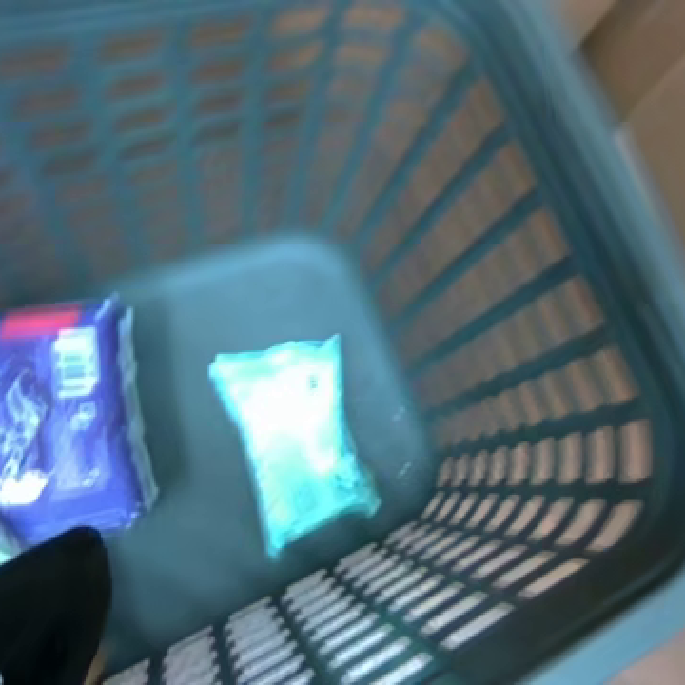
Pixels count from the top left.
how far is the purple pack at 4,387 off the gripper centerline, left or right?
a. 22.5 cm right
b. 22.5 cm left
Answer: b
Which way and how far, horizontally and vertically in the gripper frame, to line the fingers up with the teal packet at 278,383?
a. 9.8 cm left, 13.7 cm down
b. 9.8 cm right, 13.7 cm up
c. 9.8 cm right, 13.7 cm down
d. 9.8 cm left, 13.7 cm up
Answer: a
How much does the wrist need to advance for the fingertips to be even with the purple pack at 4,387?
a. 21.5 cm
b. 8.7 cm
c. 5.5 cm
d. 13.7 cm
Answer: a
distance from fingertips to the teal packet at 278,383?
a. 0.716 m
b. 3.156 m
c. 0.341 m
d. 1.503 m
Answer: c
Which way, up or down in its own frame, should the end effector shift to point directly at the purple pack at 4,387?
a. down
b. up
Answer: a
